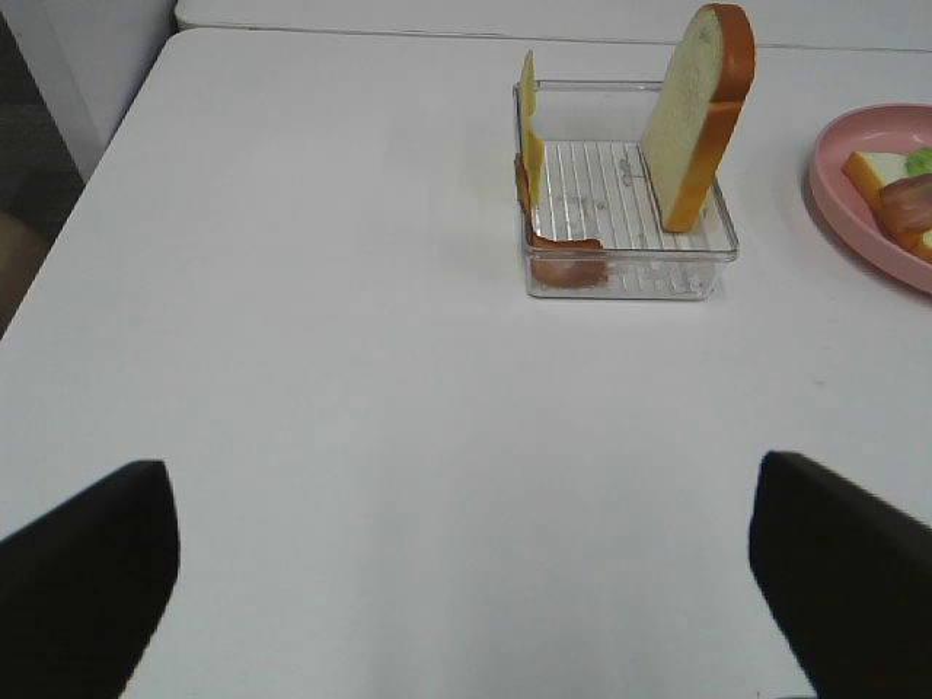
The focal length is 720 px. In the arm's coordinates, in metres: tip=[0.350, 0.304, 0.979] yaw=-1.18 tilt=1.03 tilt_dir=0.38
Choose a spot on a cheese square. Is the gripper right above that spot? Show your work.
Cheese square: at (527, 104)
Going straight down, the gripper lands: below the image
Gap right in the image ≈ 0.053 m
Gap up in the image ≈ 0.387 m
Image right, in the arm's axes = (cos(yaw), sin(yaw)) = (cos(-1.18), sin(-1.18)) = (0.381, -0.925)
Image up, in the arm's axes = (-sin(yaw), cos(yaw)) = (0.925, 0.381)
Move = gap right × image right + gap up × image up = 0.053 × (0.381, -0.925) + 0.387 × (0.925, 0.381) = (0.378, 0.098) m
Goal = tip + move = (0.350, 0.304) + (0.378, 0.098) = (0.728, 0.402) m
Length of the move = √(0.378² + 0.098²) = 0.390 m
Lined up (within 0.02 m)? 0.390 ≥ 0.02, so no
